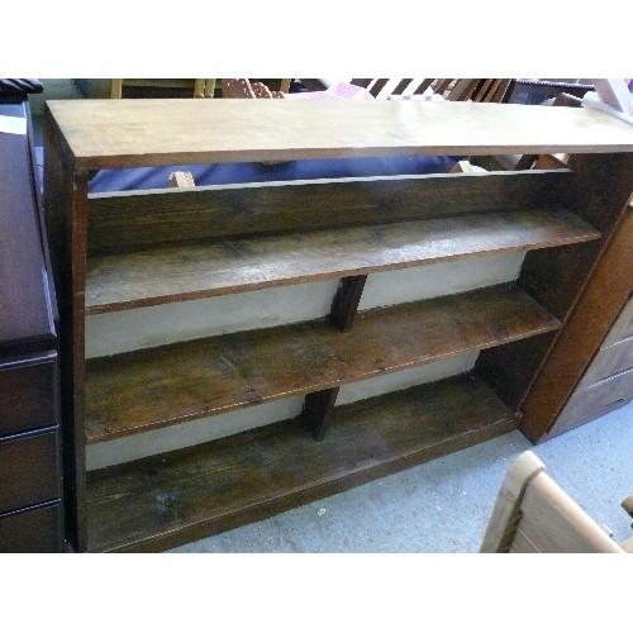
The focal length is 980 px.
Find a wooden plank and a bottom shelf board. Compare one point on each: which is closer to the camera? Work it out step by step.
Wooden plank: pixel (314, 256), depth ≈ 254.3 cm
Bottom shelf board: pixel (284, 465), depth ≈ 308.7 cm
Compare the depths: 254.3 < 308.7
Answer: wooden plank
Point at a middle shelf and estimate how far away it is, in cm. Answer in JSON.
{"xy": [295, 360], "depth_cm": 279.1}
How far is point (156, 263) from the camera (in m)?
2.381
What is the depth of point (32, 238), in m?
2.211
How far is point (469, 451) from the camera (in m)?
3.429
